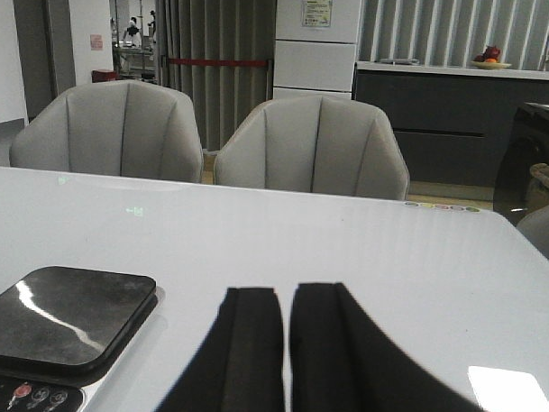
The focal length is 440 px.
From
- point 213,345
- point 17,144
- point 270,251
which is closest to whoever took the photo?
point 213,345

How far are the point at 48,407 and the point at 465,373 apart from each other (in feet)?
1.171

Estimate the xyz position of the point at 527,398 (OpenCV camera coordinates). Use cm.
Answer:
(22.4, 17.0, 39.9)

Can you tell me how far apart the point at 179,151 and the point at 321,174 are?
1.218ft

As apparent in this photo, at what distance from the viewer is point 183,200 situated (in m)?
0.826

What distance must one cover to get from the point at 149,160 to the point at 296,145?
0.398 metres

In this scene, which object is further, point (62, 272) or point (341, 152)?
point (341, 152)

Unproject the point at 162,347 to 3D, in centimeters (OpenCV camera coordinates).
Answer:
(-10.7, 13.5, 42.9)

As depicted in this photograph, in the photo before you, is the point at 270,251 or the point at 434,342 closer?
the point at 434,342

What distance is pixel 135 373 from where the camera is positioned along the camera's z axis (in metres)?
0.394

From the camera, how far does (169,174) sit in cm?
115.5

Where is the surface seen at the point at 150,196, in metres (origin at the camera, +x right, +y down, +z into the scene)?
(-0.233, -0.017, 0.838)

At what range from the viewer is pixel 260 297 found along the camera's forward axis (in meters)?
0.119

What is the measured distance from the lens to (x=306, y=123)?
3.865ft

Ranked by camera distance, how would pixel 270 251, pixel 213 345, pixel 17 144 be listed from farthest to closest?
pixel 17 144, pixel 270 251, pixel 213 345

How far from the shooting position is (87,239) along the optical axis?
651mm

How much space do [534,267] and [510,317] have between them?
17.1 centimetres

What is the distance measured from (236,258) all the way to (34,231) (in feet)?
1.019

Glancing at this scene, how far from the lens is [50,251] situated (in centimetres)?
60.8

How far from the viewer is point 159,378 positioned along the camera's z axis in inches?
15.39

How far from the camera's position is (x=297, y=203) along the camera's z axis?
0.844 m

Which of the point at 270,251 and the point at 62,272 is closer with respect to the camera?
the point at 62,272

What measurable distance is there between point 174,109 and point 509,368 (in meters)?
0.980
